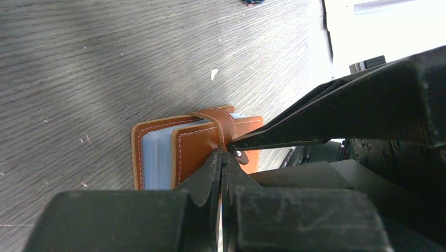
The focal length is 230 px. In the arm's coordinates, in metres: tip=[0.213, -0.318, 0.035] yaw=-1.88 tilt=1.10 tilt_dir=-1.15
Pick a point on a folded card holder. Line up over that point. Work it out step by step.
Folded card holder: at (194, 148)
Going straight down, the gripper lands at: (218, 154)
Gap right in the picture ~ -0.025 m
Gap up in the picture ~ 0.012 m
Picture right, in the arm's axes = (cos(yaw), sin(yaw)) = (cos(-1.88), sin(-1.88)) = (-0.304, -0.953)
Picture up, in the arm's axes = (-sin(yaw), cos(yaw)) = (0.953, -0.304)
Move = gap right * picture right + gap up * picture up = -0.025 * (-0.304, -0.953) + 0.012 * (0.953, -0.304) = (0.019, 0.020) m
Goal = tip + move = (0.213, -0.318) + (0.019, 0.020) = (0.232, -0.298) m
Length of the move = sqrt(0.019**2 + 0.020**2) = 0.028 m
Lined up before the move (within 0.02 m)? 0.028 >= 0.02, so no
